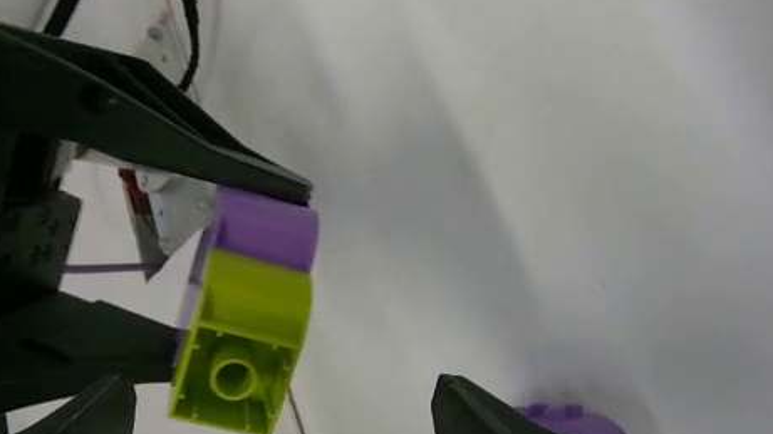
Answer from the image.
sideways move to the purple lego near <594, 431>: right: 12.8 centimeters
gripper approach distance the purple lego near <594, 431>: 5.4 centimeters
